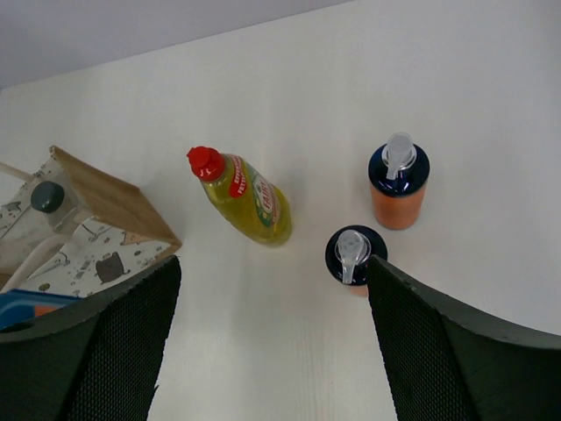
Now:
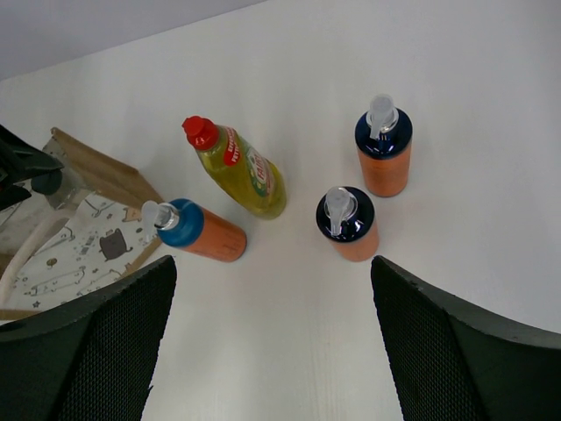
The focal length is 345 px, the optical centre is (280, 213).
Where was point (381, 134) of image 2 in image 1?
[398, 173]
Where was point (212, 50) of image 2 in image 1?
[220, 68]
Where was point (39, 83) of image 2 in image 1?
[43, 94]
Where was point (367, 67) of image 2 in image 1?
[379, 93]
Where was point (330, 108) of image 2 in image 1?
[340, 134]
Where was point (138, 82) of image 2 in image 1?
[142, 97]
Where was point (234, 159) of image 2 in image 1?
[240, 190]
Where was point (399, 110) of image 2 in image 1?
[417, 148]
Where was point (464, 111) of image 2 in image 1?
[478, 144]
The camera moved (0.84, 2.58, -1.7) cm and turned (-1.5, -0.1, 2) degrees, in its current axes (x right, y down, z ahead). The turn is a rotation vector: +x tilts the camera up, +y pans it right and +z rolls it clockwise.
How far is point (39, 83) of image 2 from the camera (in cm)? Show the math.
Match in image 1: (43, 94)
Lens distortion: small
Corrected for the turn = (43, 94) rotated by (1.5, 0.1, -2) degrees = (38, 92)
Disparity in y = 92 - 83 = 9 px, too small to triangulate
Depth by eye ≈ 74.5 cm
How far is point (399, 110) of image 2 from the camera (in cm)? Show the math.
Match in image 1: (417, 148)
Lens distortion: small
Corrected for the turn = (417, 148) rotated by (1.5, 0.1, -2) degrees = (416, 134)
Disparity in y = 134 - 110 = 24 px
Pixels from centre = 134 - 213 = -79 px
Depth = (focal length · move down - pixels from centre · move ahead) / disparity = (345 · 2.58 - (-79) · (-1.7)) / 24 = (890.1 - 134.3) / 24 = 755.8 / 24 = 31.5 cm
